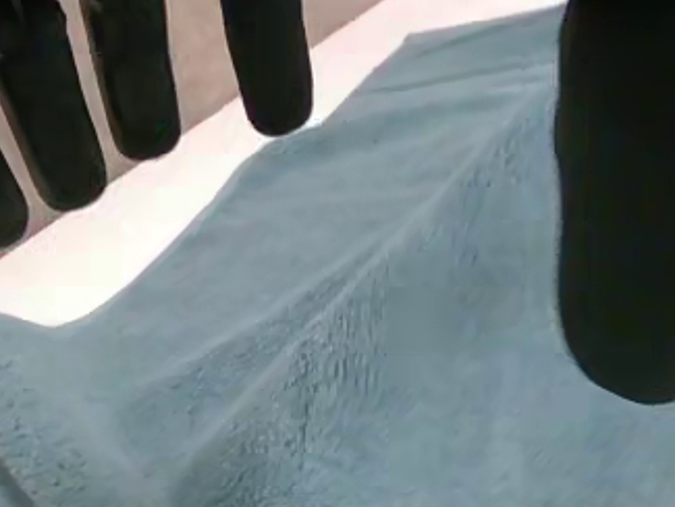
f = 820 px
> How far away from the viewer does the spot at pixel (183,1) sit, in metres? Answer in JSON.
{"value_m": 0.754}
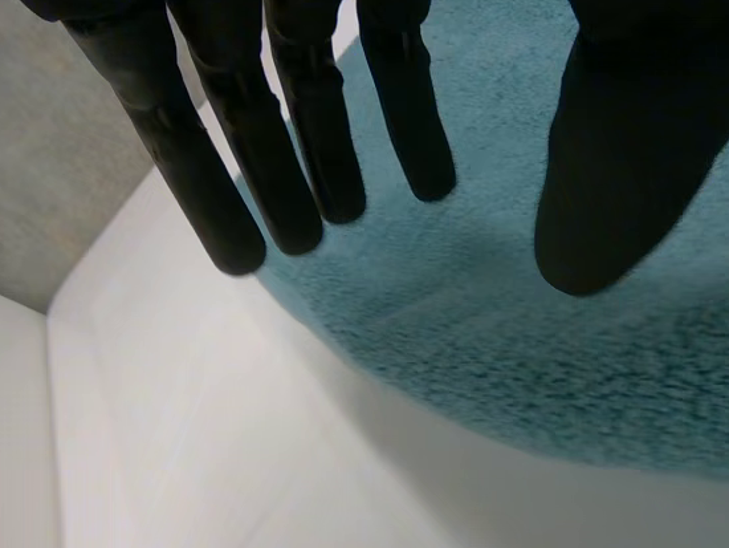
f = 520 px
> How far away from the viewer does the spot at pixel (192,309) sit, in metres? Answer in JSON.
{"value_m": 0.374}
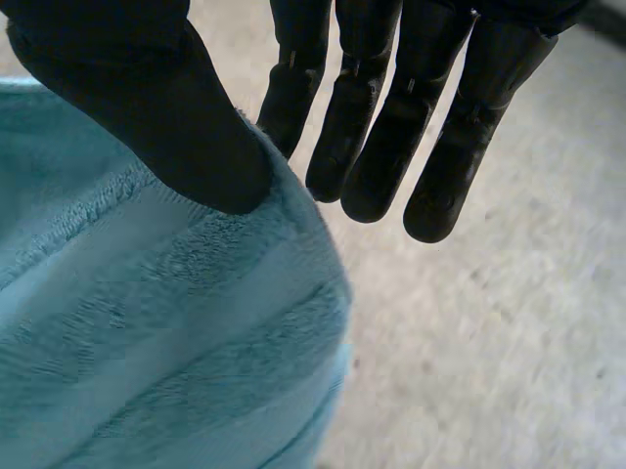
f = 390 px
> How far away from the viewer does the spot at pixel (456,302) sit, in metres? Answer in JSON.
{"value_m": 0.609}
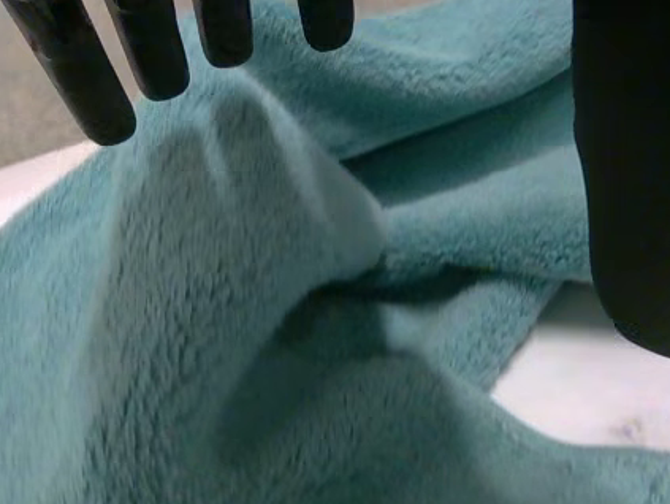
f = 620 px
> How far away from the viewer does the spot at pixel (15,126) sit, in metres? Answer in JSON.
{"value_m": 0.710}
